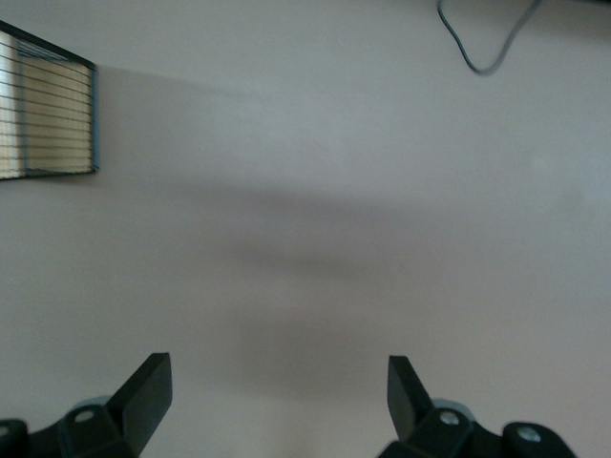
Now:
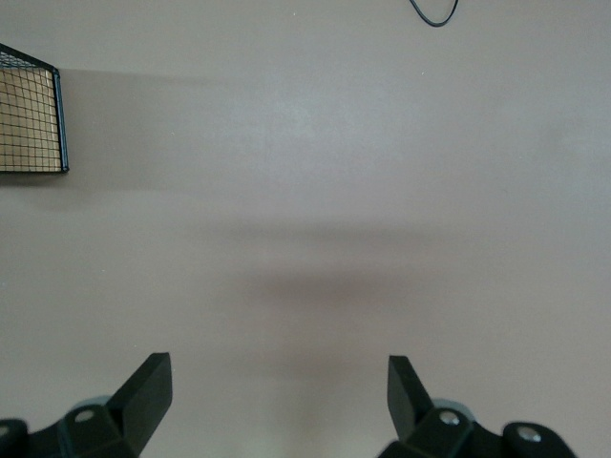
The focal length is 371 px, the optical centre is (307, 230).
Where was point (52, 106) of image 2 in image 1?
[86, 103]
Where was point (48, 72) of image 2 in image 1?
[85, 68]
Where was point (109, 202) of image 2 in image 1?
[136, 206]
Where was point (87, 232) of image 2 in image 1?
[111, 233]
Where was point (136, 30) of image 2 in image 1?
[181, 33]
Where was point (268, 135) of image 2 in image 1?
[305, 156]
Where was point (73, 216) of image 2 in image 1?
[97, 216]
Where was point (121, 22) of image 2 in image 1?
[165, 24]
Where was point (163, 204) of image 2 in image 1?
[191, 213]
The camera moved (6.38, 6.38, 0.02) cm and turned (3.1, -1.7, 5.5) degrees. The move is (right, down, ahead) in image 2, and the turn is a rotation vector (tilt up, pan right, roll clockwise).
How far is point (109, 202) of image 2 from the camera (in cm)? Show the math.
Match in image 1: (136, 206)
Lens distortion: small
Corrected for the turn = (136, 206) rotated by (-3.1, 1.7, -5.5) degrees = (149, 242)
Disparity in x = 149 − 109 = 40 px
Pixels from centre = 149 − 307 = -158 px
Depth = (focal length × move right − pixels from centre × move ahead) / disparity = (371 × 6.38 − (-158) × 0.02) / 40 = (2366.98 − (-3.16)) / 40 = 2370.14 / 40 = 59.3 cm
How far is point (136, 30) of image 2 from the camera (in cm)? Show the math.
Match in image 1: (181, 33)
Lens distortion: small
Corrected for the turn = (181, 33) rotated by (-3.1, 1.7, -5.5) degrees = (180, 72)
Disparity in x = 180 − 136 = 44 px
Pixels from centre = 180 − 307 = -127 px
Depth = (focal length × move right − pixels from centre × move ahead) / disparity = (371 × 6.38 − (-127) × 0.02) / 44 = (2366.98 − (-2.54)) / 44 = 2369.52 / 44 = 53.9 cm
